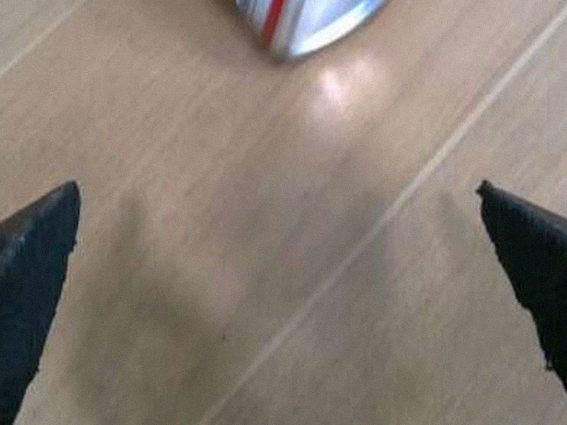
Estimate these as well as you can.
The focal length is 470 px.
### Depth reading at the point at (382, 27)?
That's 194mm.

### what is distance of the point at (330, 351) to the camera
155mm.

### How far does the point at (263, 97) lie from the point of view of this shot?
Approximately 185mm.

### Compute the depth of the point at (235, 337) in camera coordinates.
I'd say 157mm.

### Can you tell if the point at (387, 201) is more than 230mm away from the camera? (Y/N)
N

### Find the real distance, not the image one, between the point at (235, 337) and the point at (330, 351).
I get 31mm.

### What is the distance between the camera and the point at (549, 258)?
It's about 102mm away.

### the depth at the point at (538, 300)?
Estimated at 107mm.

